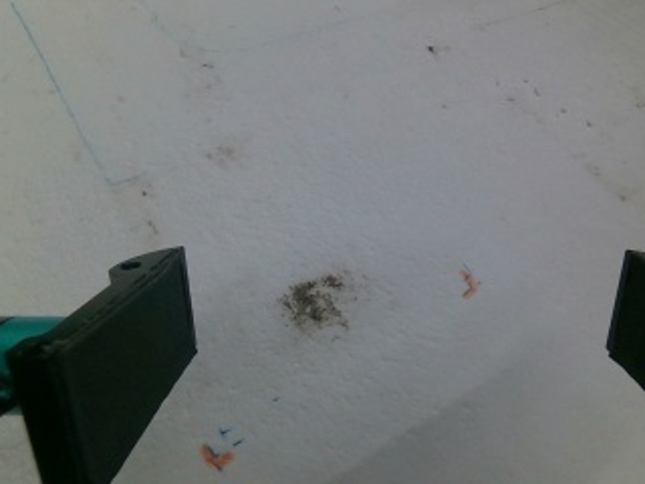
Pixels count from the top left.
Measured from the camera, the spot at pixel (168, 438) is 12.5 cm away.
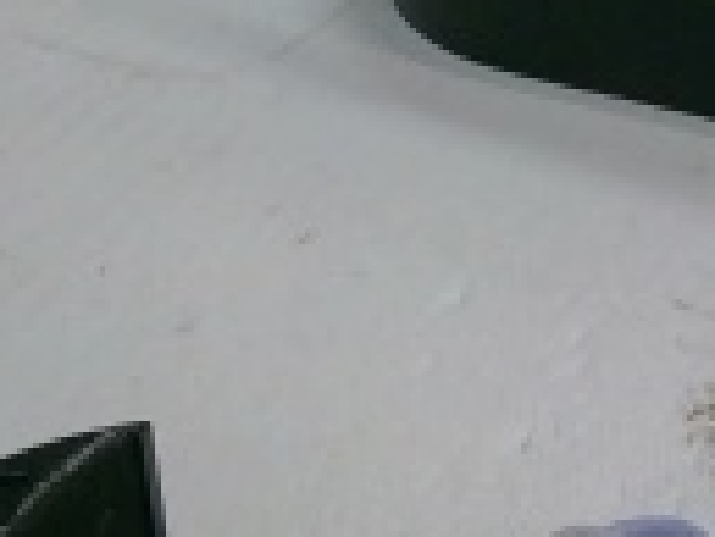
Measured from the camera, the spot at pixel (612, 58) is 27.7 cm away.
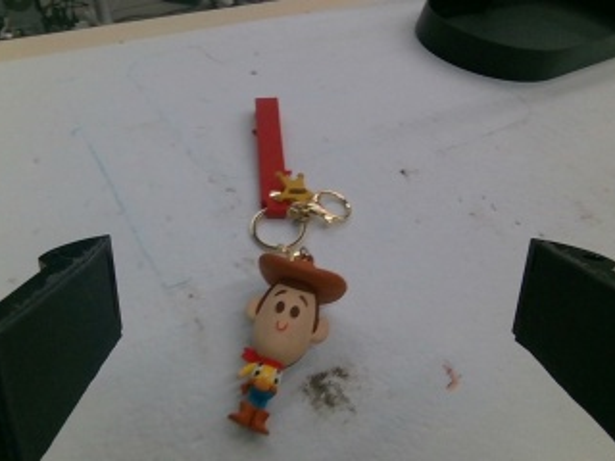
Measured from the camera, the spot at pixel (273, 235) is 22.9 cm away.
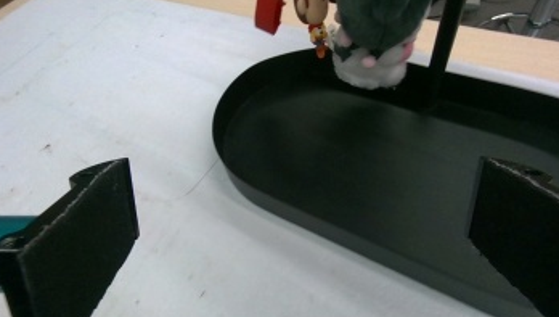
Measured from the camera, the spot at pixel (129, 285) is 23.3 cm away.
